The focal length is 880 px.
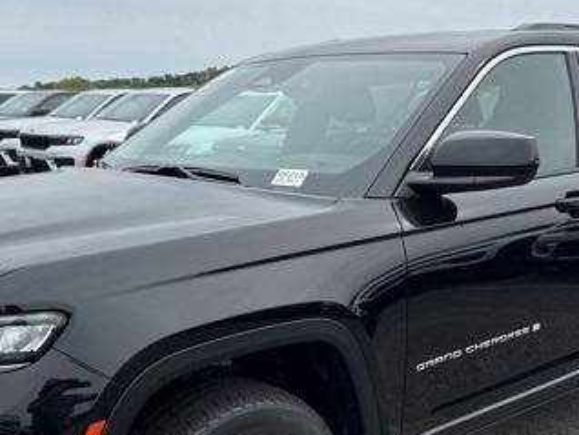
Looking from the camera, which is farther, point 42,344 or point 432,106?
point 432,106

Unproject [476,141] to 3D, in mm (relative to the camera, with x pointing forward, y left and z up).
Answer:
(2711, -561, 227)

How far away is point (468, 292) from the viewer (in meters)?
2.92

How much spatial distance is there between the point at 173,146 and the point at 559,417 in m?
2.35

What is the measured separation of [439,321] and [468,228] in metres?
0.34

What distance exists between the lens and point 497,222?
307 cm

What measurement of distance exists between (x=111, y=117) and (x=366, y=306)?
38.6 ft

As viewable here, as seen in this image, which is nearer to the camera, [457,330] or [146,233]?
[146,233]

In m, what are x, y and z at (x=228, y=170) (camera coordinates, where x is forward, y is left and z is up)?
(3.15, 0.22, 0.17)

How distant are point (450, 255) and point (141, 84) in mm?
29150

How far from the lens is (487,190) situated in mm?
3059

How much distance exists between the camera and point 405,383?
2.74 metres

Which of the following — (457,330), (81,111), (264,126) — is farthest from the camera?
(81,111)

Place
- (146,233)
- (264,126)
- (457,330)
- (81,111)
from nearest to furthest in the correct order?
(146,233) < (457,330) < (264,126) < (81,111)

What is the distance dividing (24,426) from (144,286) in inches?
17.5

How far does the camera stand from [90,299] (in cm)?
206

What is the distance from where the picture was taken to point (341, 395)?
262cm

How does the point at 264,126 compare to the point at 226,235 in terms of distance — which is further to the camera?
the point at 264,126

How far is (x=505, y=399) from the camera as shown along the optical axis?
3188mm

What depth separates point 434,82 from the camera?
10.2 ft

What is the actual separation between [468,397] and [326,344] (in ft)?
2.56

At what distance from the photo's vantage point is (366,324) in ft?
8.47

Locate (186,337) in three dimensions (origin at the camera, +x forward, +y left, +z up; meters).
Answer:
(2.16, 0.25, -0.30)
